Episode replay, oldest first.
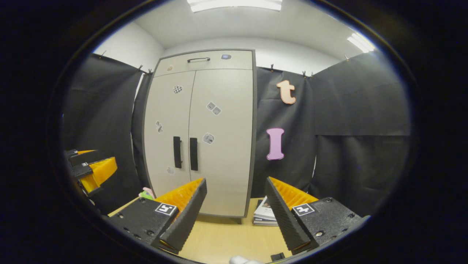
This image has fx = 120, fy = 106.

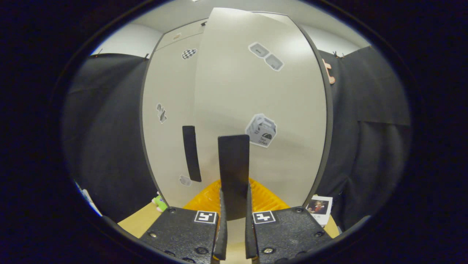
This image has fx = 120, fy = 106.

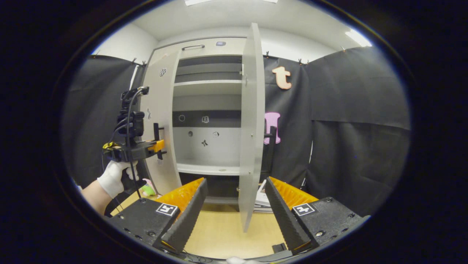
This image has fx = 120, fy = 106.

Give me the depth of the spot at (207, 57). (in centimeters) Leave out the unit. 42.5
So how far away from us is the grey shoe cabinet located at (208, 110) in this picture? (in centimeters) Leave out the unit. 76.8
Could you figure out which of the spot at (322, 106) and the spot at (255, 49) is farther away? spot at (322, 106)
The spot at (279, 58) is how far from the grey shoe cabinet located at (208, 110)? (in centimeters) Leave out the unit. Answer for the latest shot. 96.2
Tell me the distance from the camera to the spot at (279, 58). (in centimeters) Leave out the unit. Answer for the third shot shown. 90.4
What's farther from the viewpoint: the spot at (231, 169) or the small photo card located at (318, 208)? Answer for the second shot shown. small photo card located at (318, 208)
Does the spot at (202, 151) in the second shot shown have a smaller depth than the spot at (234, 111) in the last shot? yes
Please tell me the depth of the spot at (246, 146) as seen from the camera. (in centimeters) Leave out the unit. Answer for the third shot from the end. 44.6
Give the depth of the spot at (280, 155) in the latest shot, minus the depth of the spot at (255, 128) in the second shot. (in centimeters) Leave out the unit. 87.2
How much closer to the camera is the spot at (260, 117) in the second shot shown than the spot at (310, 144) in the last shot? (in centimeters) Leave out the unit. 84.5
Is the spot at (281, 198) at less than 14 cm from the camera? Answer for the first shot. yes
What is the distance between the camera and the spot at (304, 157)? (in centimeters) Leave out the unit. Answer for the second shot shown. 21.0
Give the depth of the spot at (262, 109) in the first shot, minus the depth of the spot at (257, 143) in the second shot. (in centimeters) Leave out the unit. 80.2
